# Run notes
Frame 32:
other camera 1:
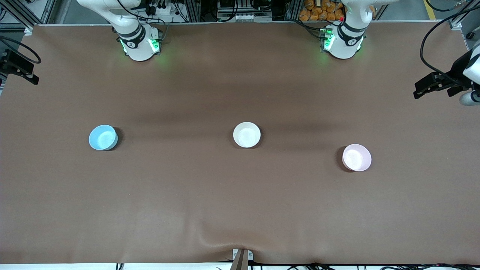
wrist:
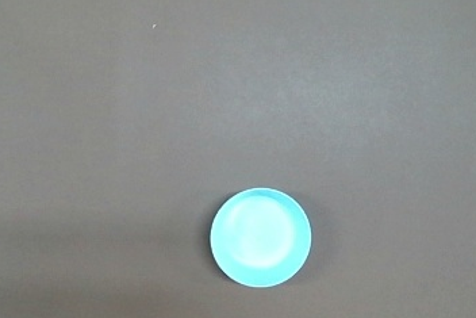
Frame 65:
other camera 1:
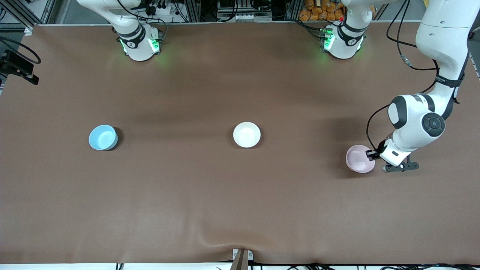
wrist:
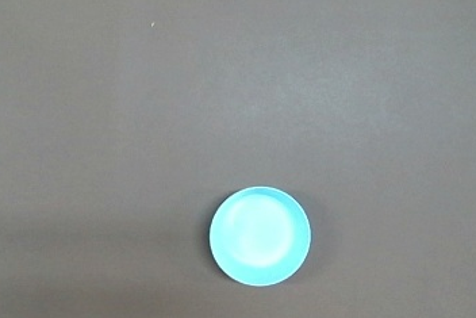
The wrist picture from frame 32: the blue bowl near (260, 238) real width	12.3 centimeters.
